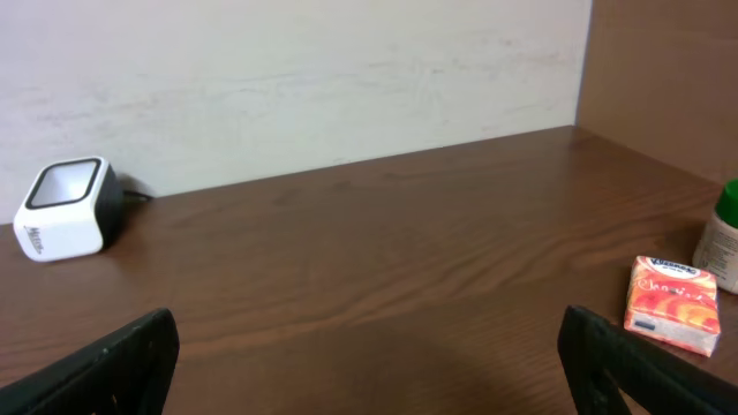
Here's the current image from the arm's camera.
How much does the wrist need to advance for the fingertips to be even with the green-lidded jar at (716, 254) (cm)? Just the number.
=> 19.7
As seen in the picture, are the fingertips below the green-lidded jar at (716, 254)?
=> yes
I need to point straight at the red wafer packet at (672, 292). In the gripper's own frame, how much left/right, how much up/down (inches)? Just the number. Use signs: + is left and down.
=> [-9.2, 4.2]
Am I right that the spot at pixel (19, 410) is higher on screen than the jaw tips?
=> no
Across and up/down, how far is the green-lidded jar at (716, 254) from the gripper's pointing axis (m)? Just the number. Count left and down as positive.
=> [-0.293, 0.095]
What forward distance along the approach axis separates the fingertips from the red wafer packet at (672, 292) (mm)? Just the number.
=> 159
